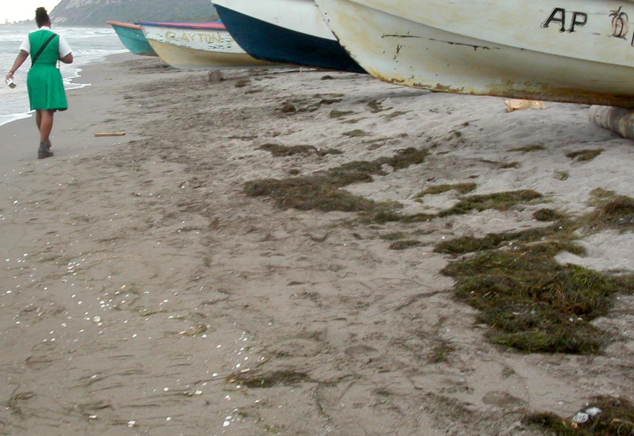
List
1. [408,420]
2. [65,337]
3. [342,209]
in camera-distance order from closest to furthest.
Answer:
[408,420], [65,337], [342,209]

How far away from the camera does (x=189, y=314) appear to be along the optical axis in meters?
3.11

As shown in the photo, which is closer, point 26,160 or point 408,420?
point 408,420

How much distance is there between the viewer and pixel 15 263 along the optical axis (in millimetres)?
3854

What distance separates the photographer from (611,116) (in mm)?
5492

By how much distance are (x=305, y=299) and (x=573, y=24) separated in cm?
326

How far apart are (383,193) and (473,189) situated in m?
0.61

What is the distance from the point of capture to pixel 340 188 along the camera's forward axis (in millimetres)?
5012

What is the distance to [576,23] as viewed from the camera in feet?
16.8

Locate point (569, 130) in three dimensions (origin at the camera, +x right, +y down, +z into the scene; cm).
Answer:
(206, -72, 573)

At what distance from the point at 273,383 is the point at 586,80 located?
396cm

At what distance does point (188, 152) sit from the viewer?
6640 millimetres

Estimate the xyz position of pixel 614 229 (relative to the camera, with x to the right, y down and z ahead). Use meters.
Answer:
(1.53, 0.06, 3.66)

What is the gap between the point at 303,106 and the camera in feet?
28.8

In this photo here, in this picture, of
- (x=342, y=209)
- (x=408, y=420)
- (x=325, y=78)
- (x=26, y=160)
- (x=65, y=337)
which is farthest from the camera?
(x=325, y=78)

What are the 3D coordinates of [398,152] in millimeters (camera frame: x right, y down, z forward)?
(680, -555, 5793)

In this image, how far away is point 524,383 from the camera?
7.95ft

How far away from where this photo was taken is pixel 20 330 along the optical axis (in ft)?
10.00

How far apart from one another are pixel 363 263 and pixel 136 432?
164cm

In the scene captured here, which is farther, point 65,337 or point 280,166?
point 280,166

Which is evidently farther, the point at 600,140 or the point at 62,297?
the point at 600,140

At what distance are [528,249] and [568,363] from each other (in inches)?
43.2

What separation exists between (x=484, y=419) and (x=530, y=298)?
3.08 ft
